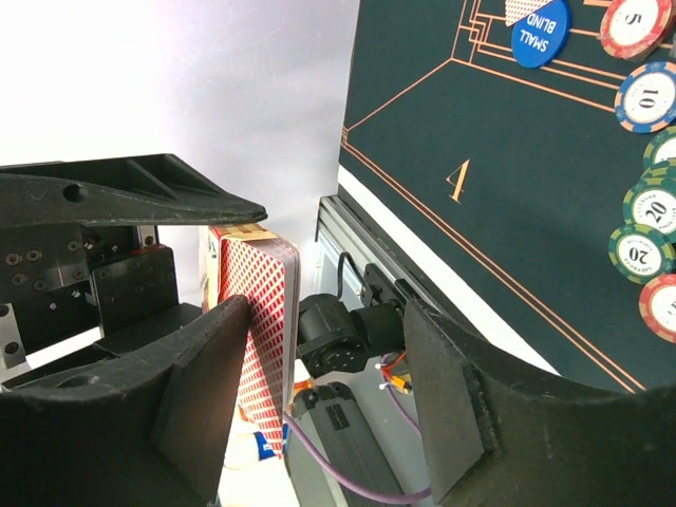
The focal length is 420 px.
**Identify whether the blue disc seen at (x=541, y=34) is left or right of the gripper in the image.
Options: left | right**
right

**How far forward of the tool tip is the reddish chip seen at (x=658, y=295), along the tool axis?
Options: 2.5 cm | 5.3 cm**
5.3 cm

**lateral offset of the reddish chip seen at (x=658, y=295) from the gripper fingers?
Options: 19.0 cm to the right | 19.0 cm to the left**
19.0 cm to the right

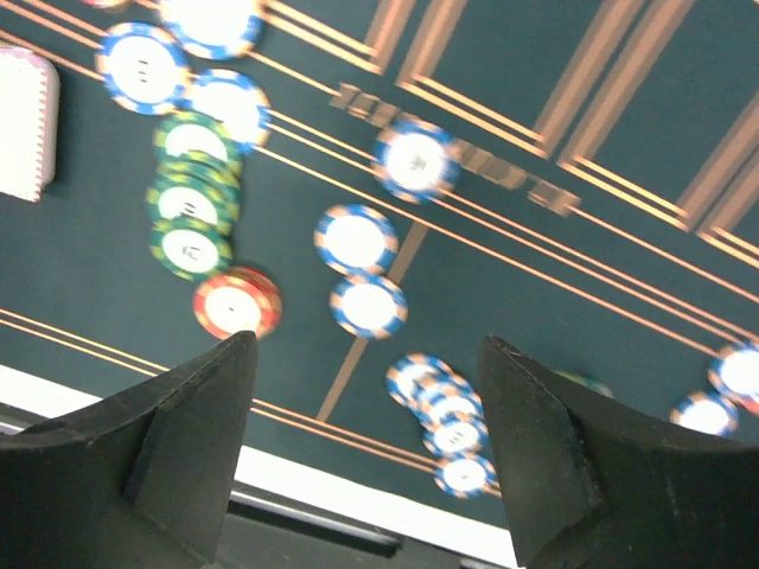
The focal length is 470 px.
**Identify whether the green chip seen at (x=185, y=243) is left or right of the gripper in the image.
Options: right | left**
left

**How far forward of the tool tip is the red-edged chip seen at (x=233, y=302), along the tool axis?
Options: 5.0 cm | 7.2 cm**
7.2 cm

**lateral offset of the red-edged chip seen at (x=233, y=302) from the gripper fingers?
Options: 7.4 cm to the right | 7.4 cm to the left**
7.4 cm to the left

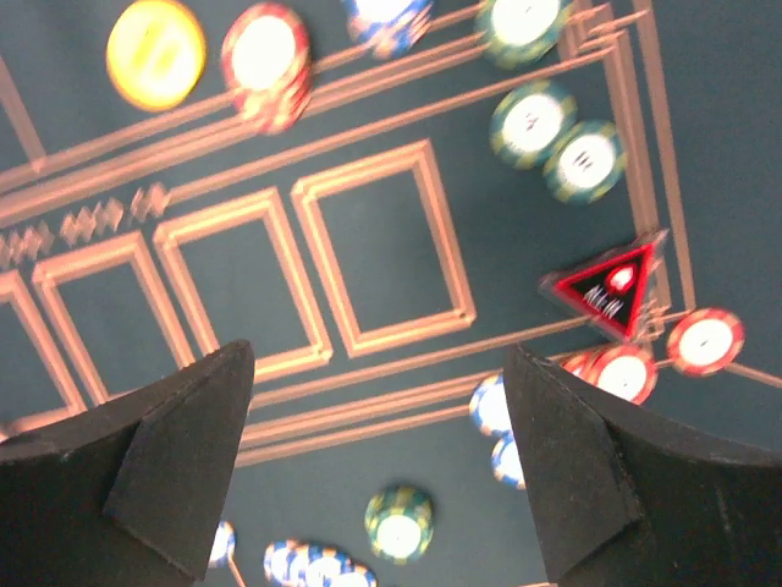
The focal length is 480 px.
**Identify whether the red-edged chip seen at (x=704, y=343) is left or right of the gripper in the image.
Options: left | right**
right

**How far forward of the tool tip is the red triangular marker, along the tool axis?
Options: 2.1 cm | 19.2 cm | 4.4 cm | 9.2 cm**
9.2 cm

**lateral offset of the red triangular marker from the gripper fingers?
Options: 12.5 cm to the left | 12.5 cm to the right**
12.5 cm to the right

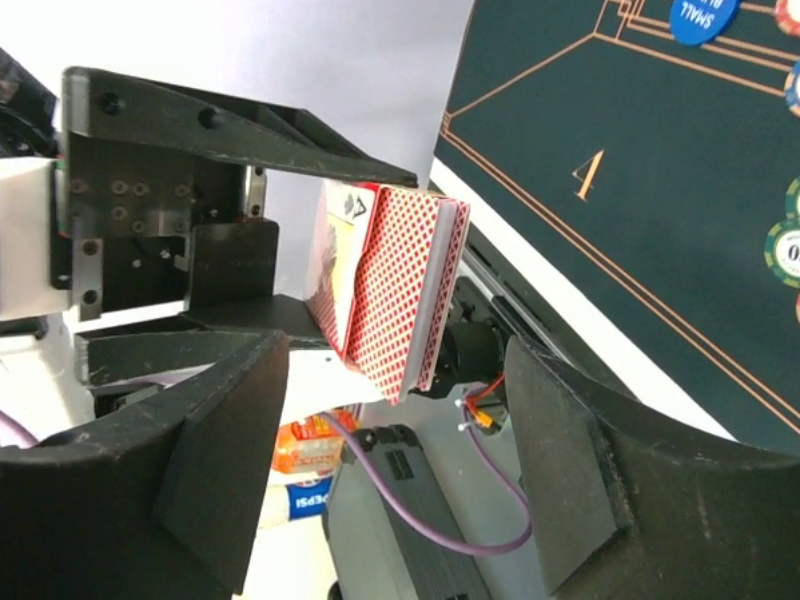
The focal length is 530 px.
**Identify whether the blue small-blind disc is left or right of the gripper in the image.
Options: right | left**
right

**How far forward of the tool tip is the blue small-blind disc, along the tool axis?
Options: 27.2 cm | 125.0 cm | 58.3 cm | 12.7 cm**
27.2 cm

